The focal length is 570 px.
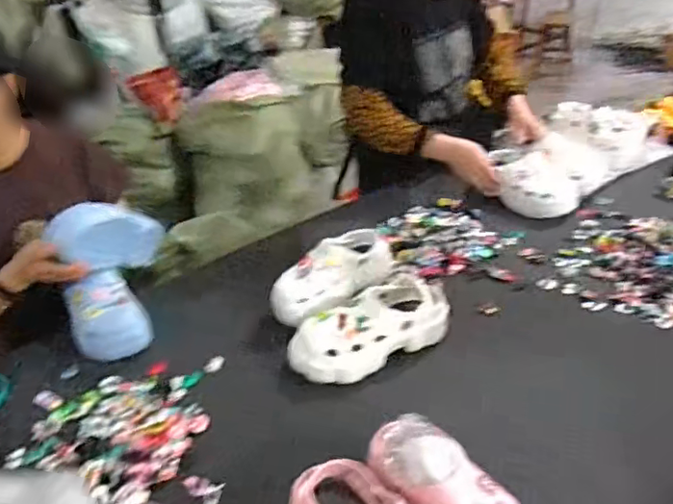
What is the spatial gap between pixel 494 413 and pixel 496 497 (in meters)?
0.339

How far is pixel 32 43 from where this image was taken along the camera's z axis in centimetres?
232.6

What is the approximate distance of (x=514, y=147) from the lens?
1310 millimetres

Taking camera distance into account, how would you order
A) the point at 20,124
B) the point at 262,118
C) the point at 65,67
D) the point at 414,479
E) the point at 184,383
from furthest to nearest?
1. the point at 65,67
2. the point at 262,118
3. the point at 20,124
4. the point at 184,383
5. the point at 414,479

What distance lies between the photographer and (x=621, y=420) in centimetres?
93.7

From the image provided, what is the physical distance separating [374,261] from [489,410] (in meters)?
0.328

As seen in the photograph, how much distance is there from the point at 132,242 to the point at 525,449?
800 mm

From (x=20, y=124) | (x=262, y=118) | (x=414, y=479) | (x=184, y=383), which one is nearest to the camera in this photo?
(x=414, y=479)

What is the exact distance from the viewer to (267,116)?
2.074 m

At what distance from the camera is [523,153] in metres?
1.280

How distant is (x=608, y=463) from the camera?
925 millimetres

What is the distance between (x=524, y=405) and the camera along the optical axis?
38.47 inches

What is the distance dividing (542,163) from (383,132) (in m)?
0.364

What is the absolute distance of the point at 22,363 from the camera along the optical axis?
0.968 metres

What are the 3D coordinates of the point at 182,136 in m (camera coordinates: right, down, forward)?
(-0.582, -0.438, 2.145)

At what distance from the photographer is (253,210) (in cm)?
205.7

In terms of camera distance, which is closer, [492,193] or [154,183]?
[492,193]

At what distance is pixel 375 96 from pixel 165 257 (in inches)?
24.87

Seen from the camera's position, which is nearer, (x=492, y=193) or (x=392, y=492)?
(x=392, y=492)

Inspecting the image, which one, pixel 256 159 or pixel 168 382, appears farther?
pixel 256 159

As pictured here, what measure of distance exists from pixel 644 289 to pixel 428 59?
670 mm

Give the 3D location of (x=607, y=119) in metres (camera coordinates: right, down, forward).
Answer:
(0.666, -0.326, 1.398)

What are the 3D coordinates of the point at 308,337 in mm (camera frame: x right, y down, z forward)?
(-45, 138, 922)
